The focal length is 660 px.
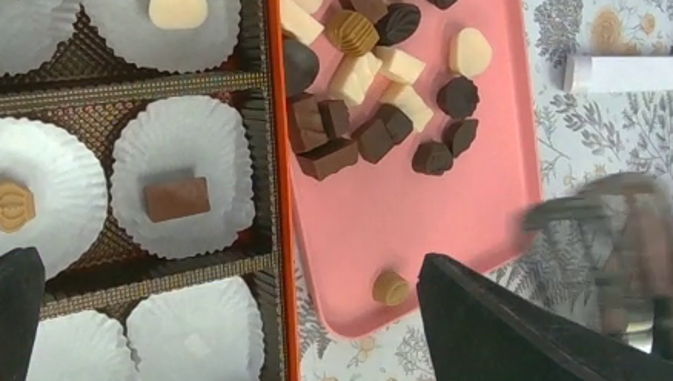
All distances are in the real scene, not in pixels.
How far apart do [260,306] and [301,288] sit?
0.055m

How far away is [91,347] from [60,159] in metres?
0.112

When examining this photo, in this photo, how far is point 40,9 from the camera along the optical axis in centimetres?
31.7

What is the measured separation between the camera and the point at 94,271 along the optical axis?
1.137ft

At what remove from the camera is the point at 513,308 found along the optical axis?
11.3 cm

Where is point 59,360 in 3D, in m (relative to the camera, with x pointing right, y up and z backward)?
(-0.158, -0.097, -0.358)

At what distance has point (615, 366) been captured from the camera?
0.090 meters

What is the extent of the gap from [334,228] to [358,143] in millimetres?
61

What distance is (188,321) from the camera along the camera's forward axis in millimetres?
397

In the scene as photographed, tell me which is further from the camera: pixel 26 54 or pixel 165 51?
pixel 165 51

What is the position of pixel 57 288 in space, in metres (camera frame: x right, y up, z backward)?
(-0.145, -0.051, -0.327)

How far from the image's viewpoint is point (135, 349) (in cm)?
38.1

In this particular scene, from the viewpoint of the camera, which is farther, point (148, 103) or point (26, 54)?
point (148, 103)

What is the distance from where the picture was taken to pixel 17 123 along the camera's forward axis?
31.4cm

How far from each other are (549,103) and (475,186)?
0.102 metres

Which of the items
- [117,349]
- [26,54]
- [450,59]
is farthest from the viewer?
[450,59]

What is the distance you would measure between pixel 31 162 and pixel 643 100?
53.6cm

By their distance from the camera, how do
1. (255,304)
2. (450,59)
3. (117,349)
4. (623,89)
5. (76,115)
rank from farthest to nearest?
1. (623,89)
2. (450,59)
3. (255,304)
4. (117,349)
5. (76,115)

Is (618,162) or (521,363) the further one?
(618,162)

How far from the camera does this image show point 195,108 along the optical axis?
37.1 centimetres

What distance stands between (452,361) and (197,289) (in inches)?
11.26

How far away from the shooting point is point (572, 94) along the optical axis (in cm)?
58.2

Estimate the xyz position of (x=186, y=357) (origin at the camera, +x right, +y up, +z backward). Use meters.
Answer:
(-0.093, -0.102, -0.399)
